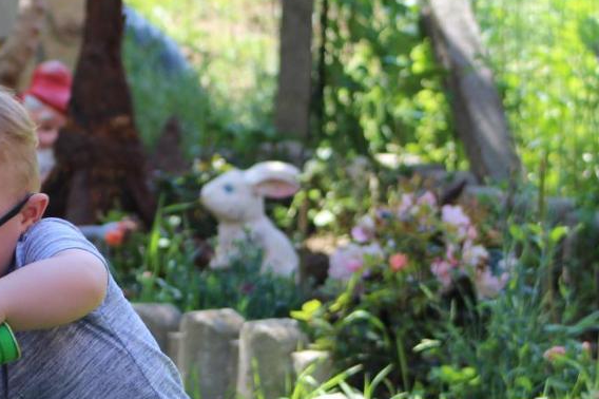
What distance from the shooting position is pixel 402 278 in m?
8.56

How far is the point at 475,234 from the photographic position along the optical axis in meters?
8.66

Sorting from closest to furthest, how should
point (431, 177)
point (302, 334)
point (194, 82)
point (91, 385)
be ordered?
point (91, 385), point (302, 334), point (431, 177), point (194, 82)

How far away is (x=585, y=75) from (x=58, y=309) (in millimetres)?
6880

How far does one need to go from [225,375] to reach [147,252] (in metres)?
1.31

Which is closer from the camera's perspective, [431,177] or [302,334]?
[302,334]

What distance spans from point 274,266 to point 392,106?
7.85 ft

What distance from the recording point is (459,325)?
8723mm

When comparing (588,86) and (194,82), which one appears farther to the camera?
(194,82)

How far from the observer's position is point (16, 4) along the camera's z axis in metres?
14.8

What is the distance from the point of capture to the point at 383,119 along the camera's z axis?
1217 centimetres

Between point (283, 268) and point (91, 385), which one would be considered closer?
point (91, 385)

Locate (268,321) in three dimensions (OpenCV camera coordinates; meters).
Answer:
(-0.08, 0.33, 8.59)

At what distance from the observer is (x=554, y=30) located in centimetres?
1151

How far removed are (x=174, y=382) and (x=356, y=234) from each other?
4242 mm

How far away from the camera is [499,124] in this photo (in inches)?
417

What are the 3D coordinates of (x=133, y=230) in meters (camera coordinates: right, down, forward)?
(-0.53, 0.10, 10.10)

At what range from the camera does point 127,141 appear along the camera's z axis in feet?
34.5

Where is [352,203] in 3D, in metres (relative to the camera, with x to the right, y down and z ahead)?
(0.18, 0.01, 10.49)

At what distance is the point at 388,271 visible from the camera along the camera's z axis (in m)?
8.56

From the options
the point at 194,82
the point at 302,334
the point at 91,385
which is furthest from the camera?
the point at 194,82

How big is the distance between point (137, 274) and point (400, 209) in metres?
1.05

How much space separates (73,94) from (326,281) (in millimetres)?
1575
